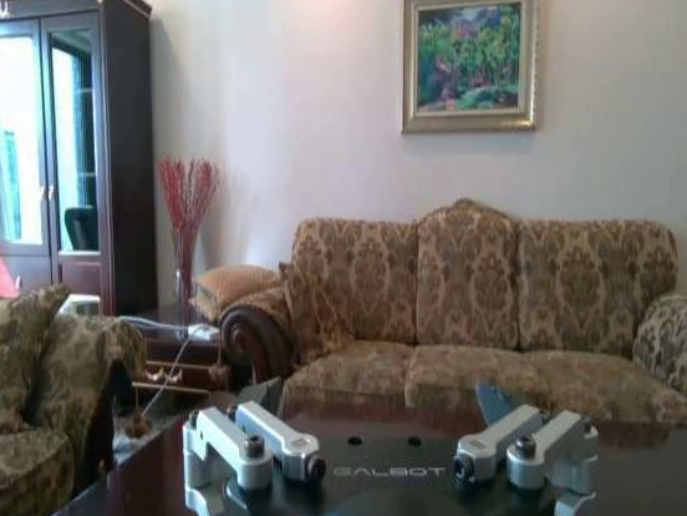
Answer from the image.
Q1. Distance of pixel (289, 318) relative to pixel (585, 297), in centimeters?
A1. About 150 cm

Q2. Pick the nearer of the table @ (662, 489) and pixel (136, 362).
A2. The table @ (662, 489)

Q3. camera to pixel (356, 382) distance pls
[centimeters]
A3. About 172 cm

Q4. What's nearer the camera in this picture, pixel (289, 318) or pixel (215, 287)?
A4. Pixel (289, 318)

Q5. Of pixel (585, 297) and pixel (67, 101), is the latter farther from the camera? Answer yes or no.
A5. Yes

